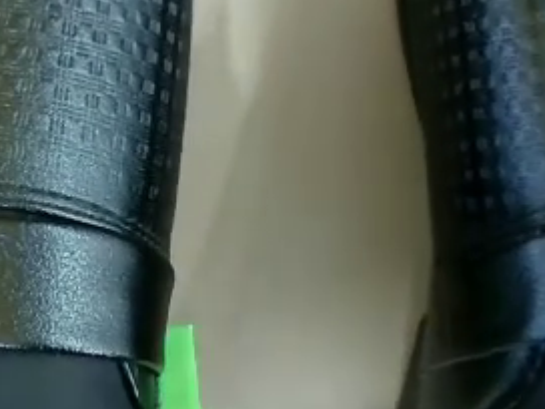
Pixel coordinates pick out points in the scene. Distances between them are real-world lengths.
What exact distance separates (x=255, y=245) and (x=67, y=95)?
0.102m

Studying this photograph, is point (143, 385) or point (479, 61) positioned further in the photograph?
point (479, 61)

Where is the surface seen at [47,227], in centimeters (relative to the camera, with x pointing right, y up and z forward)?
(-3.4, -0.4, 10.7)

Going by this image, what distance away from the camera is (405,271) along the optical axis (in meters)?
0.222

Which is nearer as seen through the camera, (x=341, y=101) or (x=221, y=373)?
(x=341, y=101)

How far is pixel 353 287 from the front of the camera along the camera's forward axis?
0.729 ft

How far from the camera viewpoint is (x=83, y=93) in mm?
122

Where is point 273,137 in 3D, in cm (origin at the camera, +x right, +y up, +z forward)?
(0.0, 1.8, 20.0)

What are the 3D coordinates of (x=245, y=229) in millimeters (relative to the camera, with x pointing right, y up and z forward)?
(-8, -7, 210)

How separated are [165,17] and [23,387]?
0.074 metres

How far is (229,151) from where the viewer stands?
20.0 centimetres

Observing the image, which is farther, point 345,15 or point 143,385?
point 345,15

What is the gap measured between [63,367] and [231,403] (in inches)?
5.52

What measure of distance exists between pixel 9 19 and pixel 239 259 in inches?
4.50

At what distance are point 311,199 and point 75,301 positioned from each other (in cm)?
11.2

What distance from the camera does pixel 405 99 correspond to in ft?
0.657

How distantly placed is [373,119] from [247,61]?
3.9cm

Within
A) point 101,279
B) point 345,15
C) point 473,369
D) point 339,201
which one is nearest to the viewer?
point 101,279

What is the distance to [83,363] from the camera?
10.4cm

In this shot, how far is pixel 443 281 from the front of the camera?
0.559 ft

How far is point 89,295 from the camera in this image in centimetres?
10.7

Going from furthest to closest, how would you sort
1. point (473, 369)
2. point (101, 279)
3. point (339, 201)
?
point (339, 201), point (473, 369), point (101, 279)

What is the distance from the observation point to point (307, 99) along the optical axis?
19.7 centimetres
